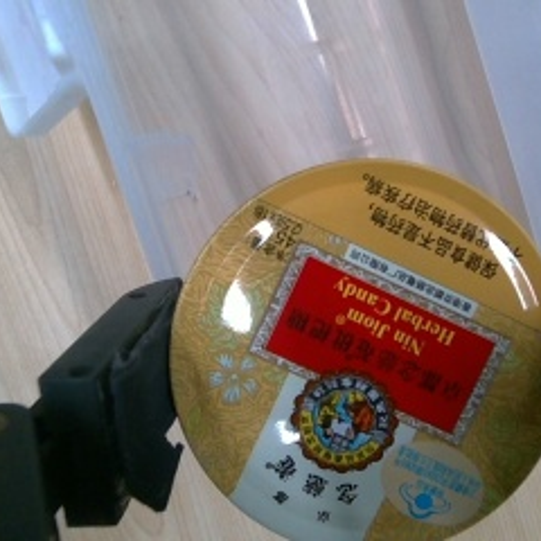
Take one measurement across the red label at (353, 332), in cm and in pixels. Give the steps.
Actual span: about 3.5 cm
Edge pixels: (286, 301), (474, 389)
Span in pixels = sqrt((474 - 286)^2 + (389 - 301)^2) = 208 px
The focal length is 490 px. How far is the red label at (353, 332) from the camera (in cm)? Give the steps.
Depth = focal length * actual span / span in pixels = 490 * 3.5 / 208 = 8.2 cm
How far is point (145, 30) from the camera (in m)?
0.23
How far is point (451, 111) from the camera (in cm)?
26.7
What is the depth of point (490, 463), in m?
0.08
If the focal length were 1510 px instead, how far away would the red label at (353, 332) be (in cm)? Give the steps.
Depth = focal length * actual span / span in pixels = 1510 * 3.5 / 208 = 25.4 cm
